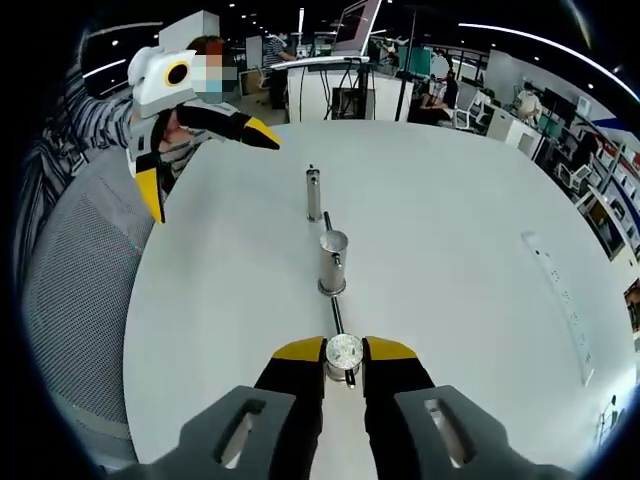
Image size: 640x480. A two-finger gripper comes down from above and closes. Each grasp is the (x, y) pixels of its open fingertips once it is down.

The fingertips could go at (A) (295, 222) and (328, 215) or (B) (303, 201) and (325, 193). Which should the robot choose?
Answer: B

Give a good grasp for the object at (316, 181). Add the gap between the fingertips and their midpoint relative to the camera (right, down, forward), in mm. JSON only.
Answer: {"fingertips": [[297, 197], [330, 196]], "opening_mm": 35, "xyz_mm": [-20, -50, 219]}

